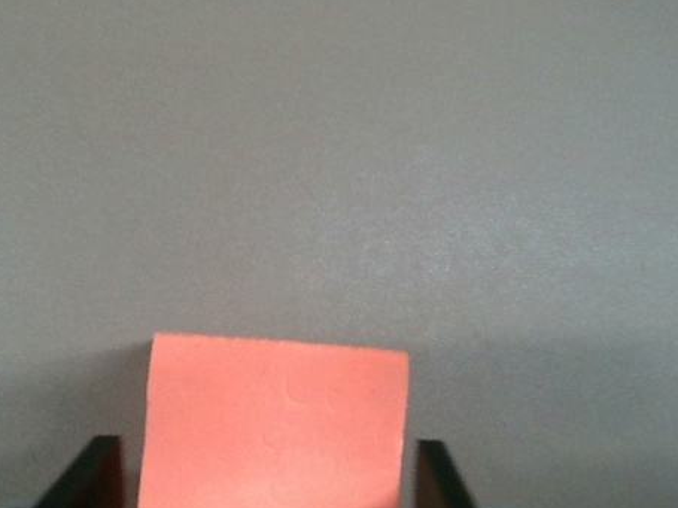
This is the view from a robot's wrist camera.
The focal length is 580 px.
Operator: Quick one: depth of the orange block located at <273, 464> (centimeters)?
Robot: 12.2
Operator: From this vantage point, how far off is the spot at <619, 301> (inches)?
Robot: 8.5
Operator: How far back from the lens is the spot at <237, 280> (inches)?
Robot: 7.2
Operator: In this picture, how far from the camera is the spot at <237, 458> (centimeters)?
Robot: 12.0
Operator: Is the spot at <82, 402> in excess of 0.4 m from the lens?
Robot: No.
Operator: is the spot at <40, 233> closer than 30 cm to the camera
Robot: Yes.
